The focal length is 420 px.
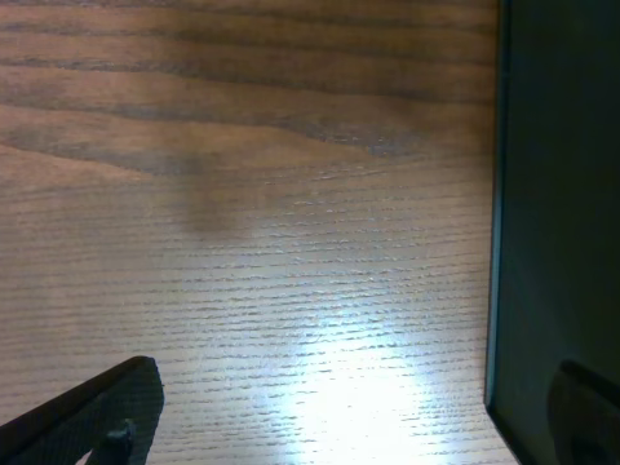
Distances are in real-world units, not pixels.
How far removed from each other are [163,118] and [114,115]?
0.057ft

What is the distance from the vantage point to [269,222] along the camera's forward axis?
167 millimetres

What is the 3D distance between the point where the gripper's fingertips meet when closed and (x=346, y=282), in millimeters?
78

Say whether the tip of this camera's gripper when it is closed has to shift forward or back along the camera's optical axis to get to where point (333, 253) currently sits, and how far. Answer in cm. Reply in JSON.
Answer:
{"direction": "forward", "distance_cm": 7.4}

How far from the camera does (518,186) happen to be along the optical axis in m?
0.146

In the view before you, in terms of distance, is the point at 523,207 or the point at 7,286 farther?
the point at 7,286

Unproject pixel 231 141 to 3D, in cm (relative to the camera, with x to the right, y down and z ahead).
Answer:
(-2.9, -3.4, 16.1)

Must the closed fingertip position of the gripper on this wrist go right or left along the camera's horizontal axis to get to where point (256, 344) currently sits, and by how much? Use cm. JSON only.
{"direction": "left", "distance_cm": 3.0}

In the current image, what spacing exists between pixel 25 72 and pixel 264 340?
13.1 cm

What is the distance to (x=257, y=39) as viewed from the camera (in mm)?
154

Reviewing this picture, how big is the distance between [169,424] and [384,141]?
14.8 cm

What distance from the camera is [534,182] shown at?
13.5 cm

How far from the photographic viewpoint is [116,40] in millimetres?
154

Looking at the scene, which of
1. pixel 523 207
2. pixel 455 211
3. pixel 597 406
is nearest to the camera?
pixel 597 406

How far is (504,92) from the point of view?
6.05 inches

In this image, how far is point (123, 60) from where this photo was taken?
0.156 metres

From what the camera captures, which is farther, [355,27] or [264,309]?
[264,309]

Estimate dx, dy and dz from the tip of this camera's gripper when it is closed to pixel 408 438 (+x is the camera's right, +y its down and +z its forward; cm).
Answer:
(3.6, 5.9, 9.0)

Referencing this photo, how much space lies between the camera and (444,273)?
17.0 cm

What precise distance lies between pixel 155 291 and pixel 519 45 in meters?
0.165

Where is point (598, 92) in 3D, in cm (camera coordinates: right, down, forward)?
(7.4, -3.6, 10.0)

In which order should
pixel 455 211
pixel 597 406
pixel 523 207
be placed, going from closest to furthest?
pixel 597 406 < pixel 523 207 < pixel 455 211

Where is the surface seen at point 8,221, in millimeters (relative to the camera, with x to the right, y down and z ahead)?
(-112, -4, 167)

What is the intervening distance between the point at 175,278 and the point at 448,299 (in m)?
0.112

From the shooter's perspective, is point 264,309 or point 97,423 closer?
point 97,423

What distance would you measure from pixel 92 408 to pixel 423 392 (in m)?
0.141

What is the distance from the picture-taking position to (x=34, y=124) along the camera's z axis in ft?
0.525
